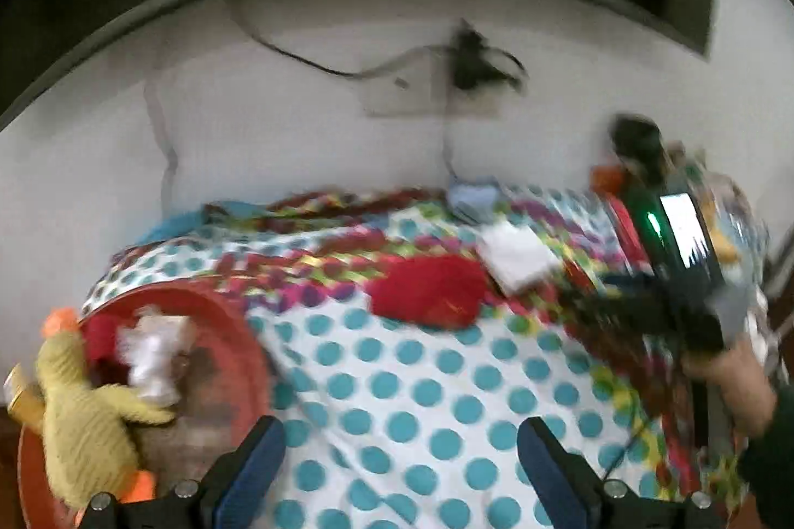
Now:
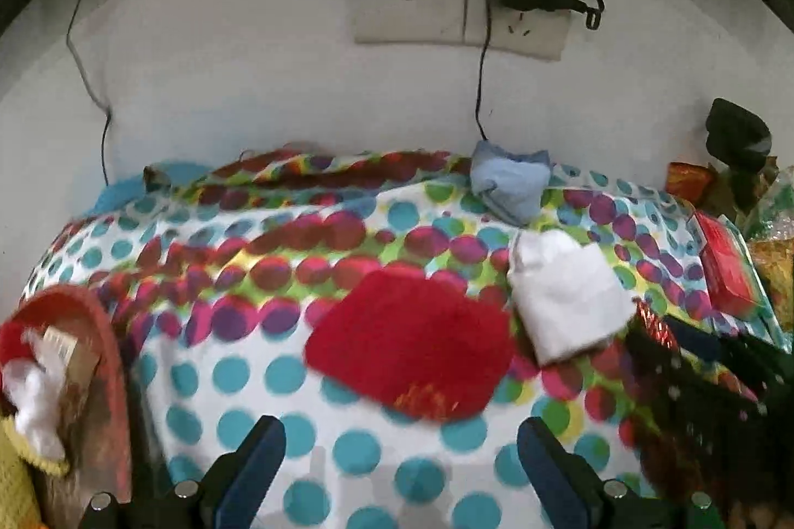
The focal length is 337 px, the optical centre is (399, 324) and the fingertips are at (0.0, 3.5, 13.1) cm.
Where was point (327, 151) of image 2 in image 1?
[348, 191]
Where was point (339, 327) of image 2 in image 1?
[388, 285]
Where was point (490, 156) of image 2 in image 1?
[459, 185]
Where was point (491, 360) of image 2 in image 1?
[476, 296]
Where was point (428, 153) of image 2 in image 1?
[417, 188]
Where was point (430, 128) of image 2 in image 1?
[416, 171]
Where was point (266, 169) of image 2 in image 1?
[306, 204]
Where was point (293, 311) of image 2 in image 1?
[350, 286]
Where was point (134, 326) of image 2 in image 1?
[232, 306]
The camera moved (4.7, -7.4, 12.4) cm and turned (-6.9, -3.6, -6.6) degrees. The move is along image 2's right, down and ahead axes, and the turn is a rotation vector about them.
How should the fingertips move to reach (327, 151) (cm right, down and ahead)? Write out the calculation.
Match in image 1: (348, 191)
Lens distortion: too large to triangulate
Estimated depth ≈ 28.3 cm
Right of the camera ≈ -6.9 cm
Down from the camera ≈ -16.4 cm
From the fingertips = (right, down, depth) - fingertips = (-6.9, -16.4, 28.3) - (0.0, 3.5, 13.1) = (-6.9, -19.9, 15.2) cm
Between the fingers? no
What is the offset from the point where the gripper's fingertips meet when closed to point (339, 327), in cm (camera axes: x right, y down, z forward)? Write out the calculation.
Match in image 1: (388, 285)
Lens distortion: small
Without the rotation = (388, 285) rotated by (6.9, 3.6, 6.6) degrees = (416, 243)
Shift in y = 243 - 327 = -84 px
Pixels from centre = 243 - 324 = -81 px
Depth = (focal length * move down - pixels from centre * move ahead) / shift = (337 * (-7.4) - (-81) * 12.4) / (-84) = (-2493.8 - (-1004.4)) / (-84) = -1489.4 / (-84) = 17.7 cm
Right of the camera = (x - centre x) * depth / focal length = (339 - 399) * 17.7 / 337 = -3.2 cm
Down from the camera = (y - centre y) * depth / focal length = (327 - 324) * 17.7 / 337 = 0.2 cm
From the fingertips = (right, down, depth) - fingertips = (-3.2, 0.2, 17.7) - (0.0, 3.5, 13.1) = (-3.2, -3.3, 4.6) cm
Between the fingers? no
